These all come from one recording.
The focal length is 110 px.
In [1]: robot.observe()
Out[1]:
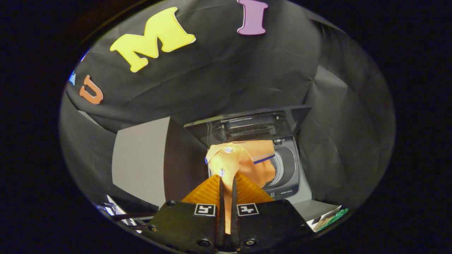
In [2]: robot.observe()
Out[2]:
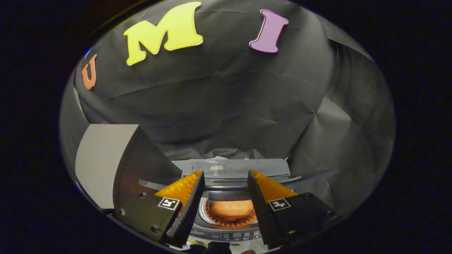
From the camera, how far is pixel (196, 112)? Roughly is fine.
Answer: Approx. 0.60 m.
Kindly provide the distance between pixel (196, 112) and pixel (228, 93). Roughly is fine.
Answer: Approx. 0.21 m.
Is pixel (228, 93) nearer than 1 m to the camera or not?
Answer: Yes.
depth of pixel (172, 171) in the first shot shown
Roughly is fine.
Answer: Approx. 0.26 m.
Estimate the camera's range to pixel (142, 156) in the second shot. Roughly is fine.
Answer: Approx. 0.19 m.
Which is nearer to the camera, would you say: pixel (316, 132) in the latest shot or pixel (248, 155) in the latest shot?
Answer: Pixel (316, 132) in the latest shot.
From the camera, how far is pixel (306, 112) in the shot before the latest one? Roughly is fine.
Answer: Approx. 0.27 m.
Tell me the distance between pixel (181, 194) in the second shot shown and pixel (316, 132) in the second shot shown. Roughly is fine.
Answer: Approx. 0.63 m.
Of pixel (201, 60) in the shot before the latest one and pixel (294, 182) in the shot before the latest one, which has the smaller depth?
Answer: Pixel (294, 182) in the shot before the latest one.
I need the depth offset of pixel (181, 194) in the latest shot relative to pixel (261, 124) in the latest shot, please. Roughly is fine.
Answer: Approx. -0.63 m.
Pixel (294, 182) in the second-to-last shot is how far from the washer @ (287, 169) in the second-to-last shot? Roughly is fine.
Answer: Approx. 0.08 m.
